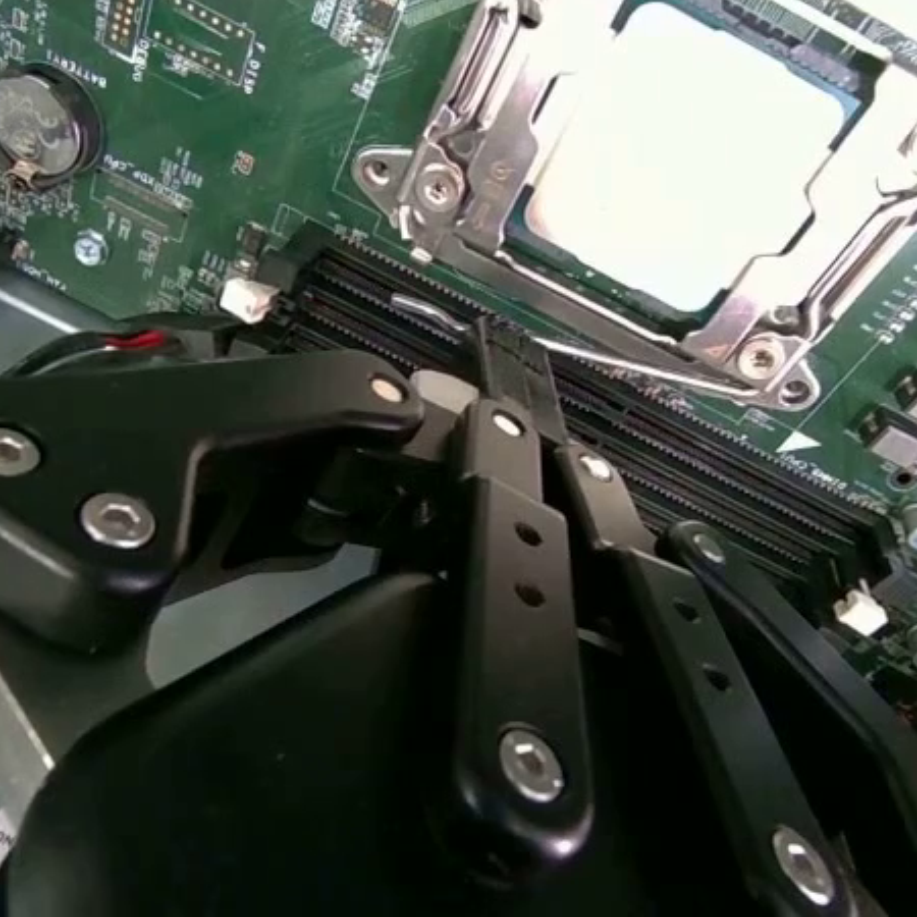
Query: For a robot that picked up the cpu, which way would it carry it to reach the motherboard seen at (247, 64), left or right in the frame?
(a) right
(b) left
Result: (b)
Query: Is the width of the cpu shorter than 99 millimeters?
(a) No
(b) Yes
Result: (b)
